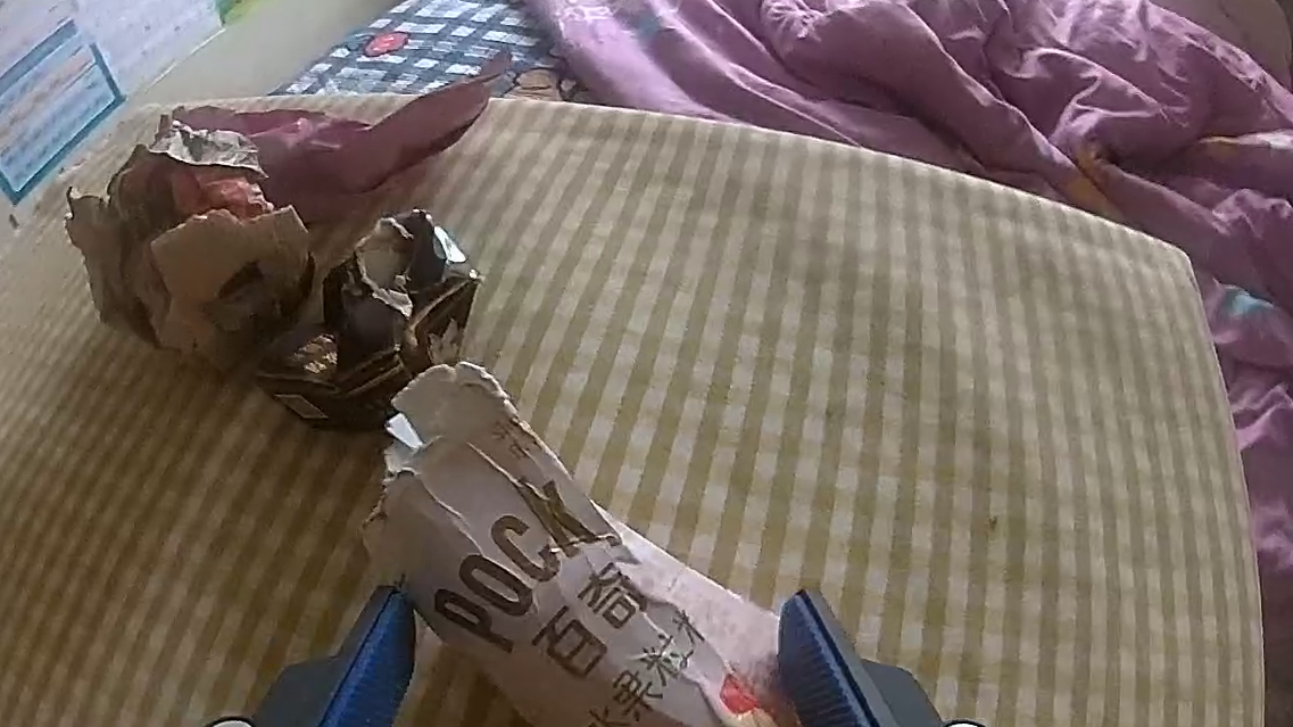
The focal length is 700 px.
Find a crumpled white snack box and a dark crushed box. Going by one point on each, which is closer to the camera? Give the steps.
Crumpled white snack box: pixel (595, 630), depth ~ 10.7 cm
Dark crushed box: pixel (379, 335), depth ~ 15.3 cm
Depths: 10.7 < 15.3
Closer to the camera: crumpled white snack box
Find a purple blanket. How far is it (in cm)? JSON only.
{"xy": [936, 39], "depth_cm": 66.6}
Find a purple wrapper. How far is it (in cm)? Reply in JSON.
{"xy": [367, 147], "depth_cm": 20.8}
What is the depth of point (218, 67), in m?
1.562
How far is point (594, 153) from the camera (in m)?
0.237
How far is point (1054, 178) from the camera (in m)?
0.640
